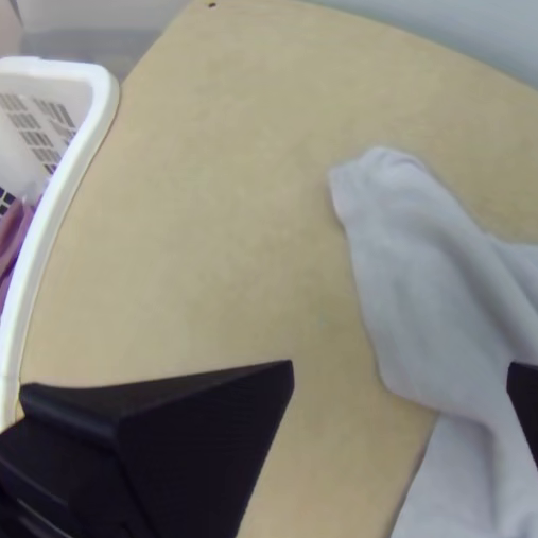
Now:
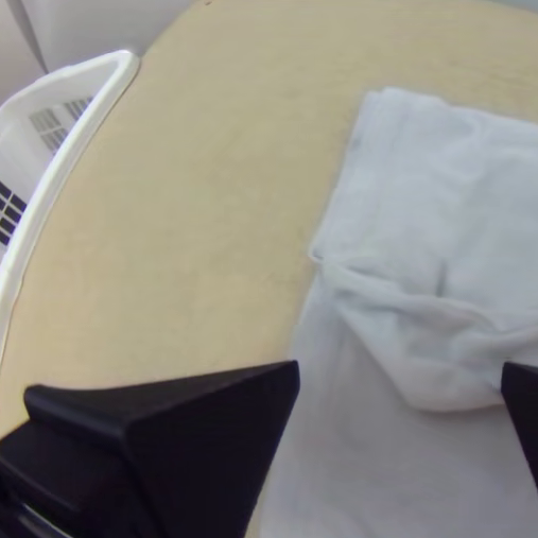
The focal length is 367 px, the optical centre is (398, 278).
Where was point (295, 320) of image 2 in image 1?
[312, 490]
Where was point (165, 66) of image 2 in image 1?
[151, 115]
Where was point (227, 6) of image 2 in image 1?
[234, 23]
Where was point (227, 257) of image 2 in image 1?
hidden
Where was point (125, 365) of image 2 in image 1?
hidden
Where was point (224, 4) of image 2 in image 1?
[230, 17]
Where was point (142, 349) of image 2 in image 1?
hidden
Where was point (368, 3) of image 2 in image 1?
[405, 74]
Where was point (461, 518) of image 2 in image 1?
out of view
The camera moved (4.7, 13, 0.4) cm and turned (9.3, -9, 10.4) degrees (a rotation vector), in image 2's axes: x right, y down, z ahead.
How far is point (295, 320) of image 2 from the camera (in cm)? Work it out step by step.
Same point in image 1: (312, 490)
Lens distortion: too large to triangulate
Depth ≈ 15.2 cm
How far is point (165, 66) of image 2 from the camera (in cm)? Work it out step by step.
Same point in image 1: (151, 115)
Lens distortion: too large to triangulate
Depth ≈ 22.2 cm
